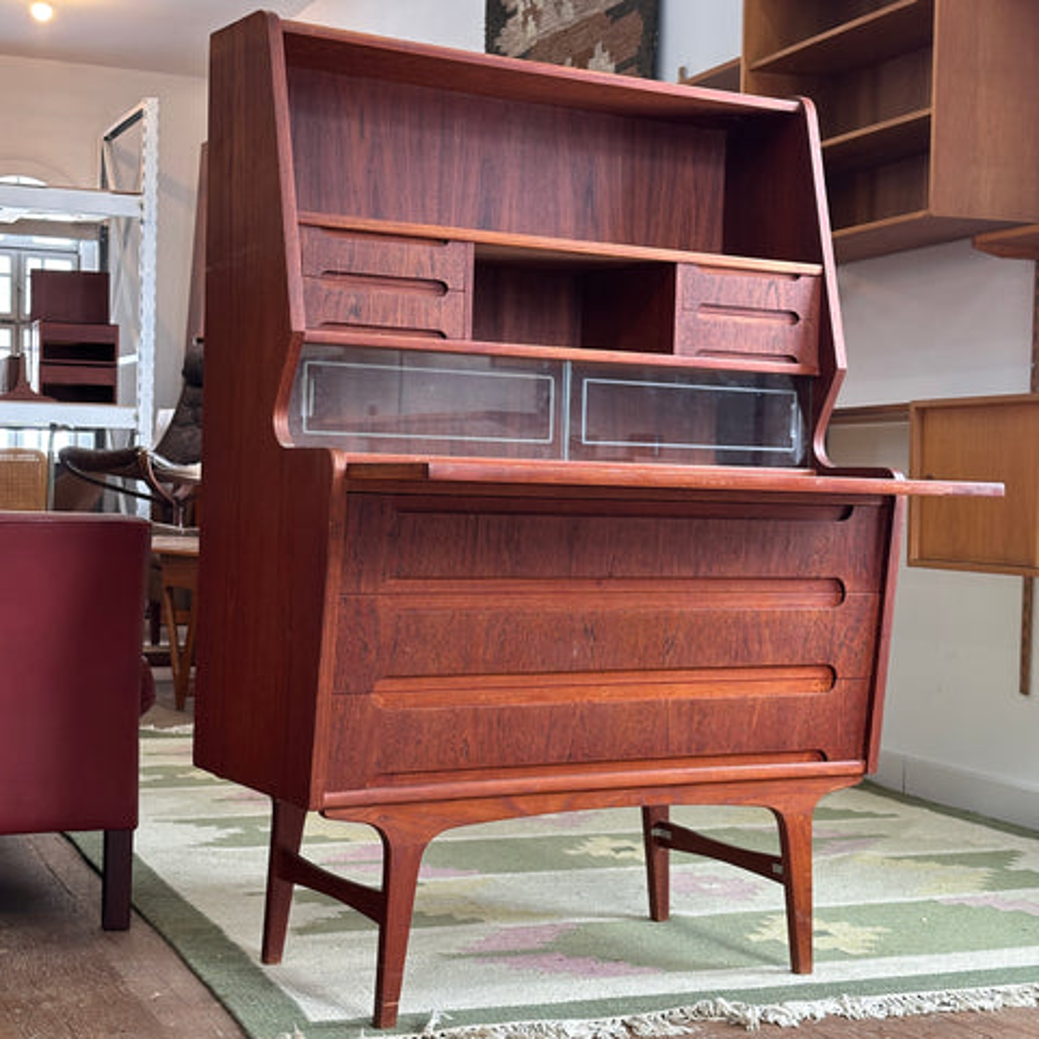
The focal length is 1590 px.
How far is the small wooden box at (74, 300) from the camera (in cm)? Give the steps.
Edges: (30, 296), (109, 296)
True span: about 35.6 cm
Span in the image = 109 - 30 = 79 px
Depth = focal length * true span / span in the image = 1590 * 35.6 / 79 = 716.5 cm
